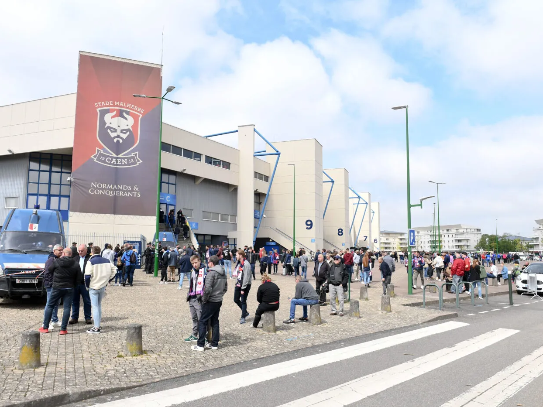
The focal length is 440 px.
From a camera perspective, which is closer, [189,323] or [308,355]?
[308,355]

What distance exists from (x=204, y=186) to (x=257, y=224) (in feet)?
36.1

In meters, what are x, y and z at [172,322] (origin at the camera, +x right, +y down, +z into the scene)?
(-2.28, 2.75, 10.11)

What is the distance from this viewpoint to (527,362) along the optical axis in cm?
710

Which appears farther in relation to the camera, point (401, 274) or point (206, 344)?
point (401, 274)

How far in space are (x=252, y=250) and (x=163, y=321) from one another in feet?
57.7

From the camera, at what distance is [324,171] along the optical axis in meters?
66.2

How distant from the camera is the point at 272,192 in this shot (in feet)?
177

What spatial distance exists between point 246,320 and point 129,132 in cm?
2476

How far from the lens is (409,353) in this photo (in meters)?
7.69

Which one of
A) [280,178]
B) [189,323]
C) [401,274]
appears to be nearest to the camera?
[189,323]

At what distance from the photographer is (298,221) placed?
2064 inches

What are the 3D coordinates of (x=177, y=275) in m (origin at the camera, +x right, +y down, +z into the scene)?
(-5.13, 3.92, 23.87)

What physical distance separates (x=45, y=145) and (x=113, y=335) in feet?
93.4

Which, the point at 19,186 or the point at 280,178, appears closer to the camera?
the point at 19,186

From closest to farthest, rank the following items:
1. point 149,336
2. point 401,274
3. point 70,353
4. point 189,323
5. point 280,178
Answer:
1. point 70,353
2. point 149,336
3. point 189,323
4. point 401,274
5. point 280,178

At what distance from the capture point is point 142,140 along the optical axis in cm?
3240

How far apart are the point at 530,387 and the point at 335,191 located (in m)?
60.0

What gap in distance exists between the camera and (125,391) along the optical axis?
5.45 meters

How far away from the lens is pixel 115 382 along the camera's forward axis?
18.5ft

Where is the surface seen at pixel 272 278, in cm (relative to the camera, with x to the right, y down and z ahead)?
(4, 421, 2478)

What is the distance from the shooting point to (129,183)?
105ft

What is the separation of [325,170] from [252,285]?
4845 centimetres
